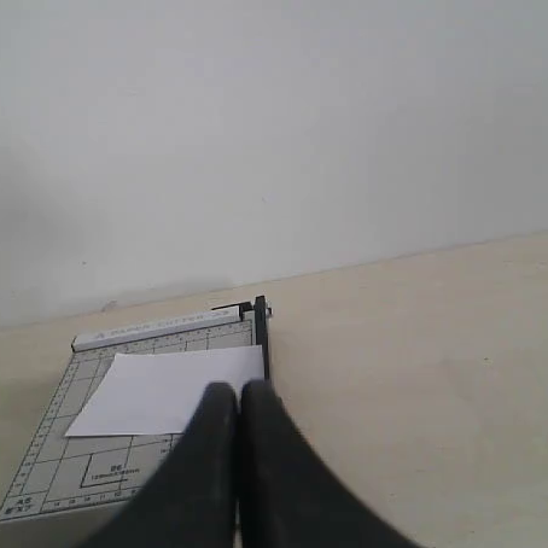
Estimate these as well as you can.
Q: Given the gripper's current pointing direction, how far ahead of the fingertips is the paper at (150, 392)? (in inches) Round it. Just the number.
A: 12
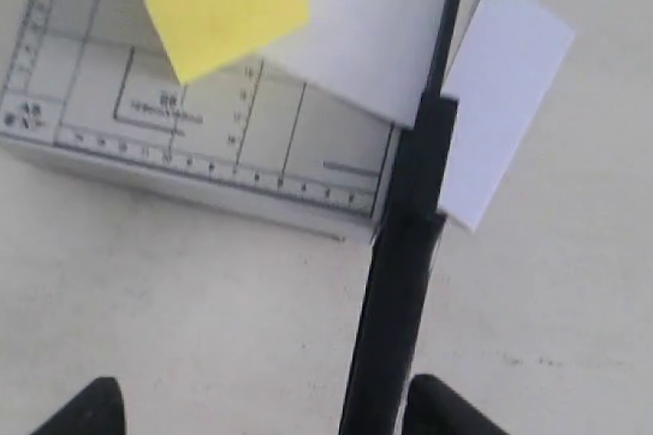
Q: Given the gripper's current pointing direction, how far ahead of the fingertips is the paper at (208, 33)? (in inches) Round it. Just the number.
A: 6
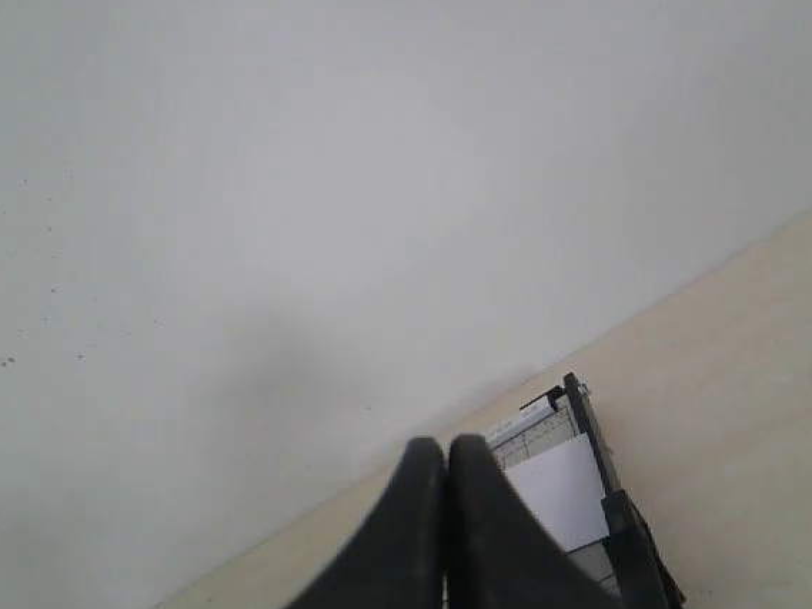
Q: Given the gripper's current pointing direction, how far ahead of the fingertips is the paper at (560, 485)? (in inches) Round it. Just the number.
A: 12
